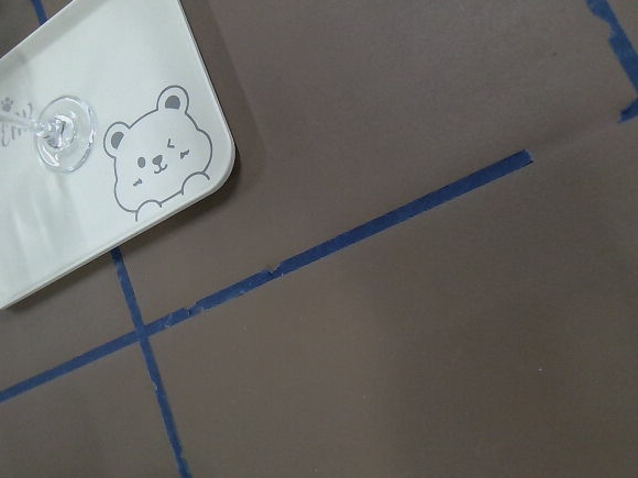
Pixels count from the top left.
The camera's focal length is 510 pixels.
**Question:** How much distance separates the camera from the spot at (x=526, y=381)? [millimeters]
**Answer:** 318 millimeters from the camera.

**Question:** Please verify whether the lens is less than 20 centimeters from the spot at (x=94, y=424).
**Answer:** No.

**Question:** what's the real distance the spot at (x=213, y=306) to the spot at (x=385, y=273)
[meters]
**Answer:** That's roughly 0.140 meters.

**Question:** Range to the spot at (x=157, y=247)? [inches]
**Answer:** Somewhere near 16.5 inches.

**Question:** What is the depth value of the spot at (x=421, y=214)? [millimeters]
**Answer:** Estimated at 346 millimeters.

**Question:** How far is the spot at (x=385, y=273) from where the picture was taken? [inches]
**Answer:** Approximately 13.9 inches.

